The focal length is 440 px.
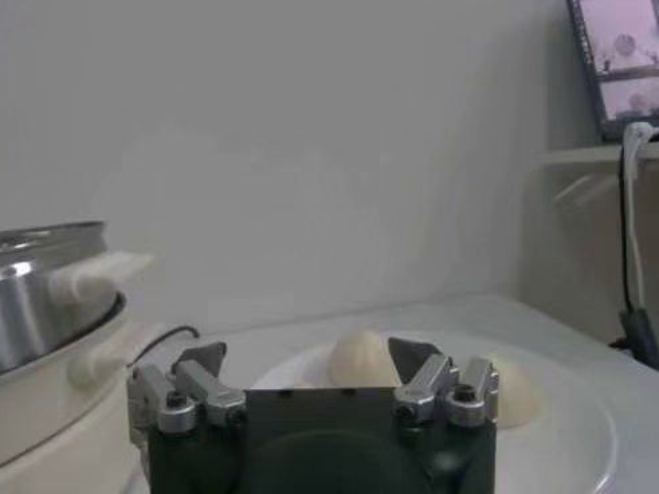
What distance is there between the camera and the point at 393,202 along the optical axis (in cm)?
69.2

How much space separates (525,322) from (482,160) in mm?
259

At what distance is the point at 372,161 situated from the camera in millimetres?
676

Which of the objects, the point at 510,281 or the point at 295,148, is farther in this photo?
the point at 510,281

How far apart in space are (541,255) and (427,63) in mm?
362

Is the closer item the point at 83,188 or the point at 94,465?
the point at 94,465

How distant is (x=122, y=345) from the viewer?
0.305 m

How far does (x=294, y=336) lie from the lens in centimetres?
64.1

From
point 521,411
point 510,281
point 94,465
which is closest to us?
point 94,465

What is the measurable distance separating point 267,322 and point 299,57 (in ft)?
1.305

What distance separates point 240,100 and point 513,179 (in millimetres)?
444

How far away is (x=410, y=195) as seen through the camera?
2.279 feet

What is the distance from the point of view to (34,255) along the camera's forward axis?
0.887ft

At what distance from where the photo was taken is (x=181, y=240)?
634 millimetres

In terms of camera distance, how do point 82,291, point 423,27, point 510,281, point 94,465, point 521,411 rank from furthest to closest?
point 510,281, point 423,27, point 521,411, point 94,465, point 82,291

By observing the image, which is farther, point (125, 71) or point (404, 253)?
point (404, 253)

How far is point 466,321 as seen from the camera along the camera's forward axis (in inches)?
25.08

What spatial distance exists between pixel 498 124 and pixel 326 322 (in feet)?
1.344

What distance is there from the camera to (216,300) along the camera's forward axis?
65.8cm

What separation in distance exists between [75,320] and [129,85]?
409 mm

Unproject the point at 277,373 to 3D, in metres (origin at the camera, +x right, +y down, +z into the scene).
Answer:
(-0.060, 0.143, 0.492)

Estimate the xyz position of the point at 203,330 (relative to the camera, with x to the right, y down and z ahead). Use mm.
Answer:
(-194, 129, 662)

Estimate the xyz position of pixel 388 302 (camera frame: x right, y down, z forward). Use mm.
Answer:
(93, 89, 711)
